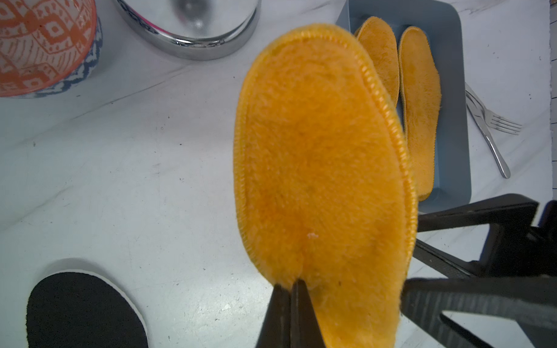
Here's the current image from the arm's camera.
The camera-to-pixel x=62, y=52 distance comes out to 141 mm.
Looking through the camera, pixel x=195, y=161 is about 219 mm away.
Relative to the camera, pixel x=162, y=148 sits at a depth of 210 mm.
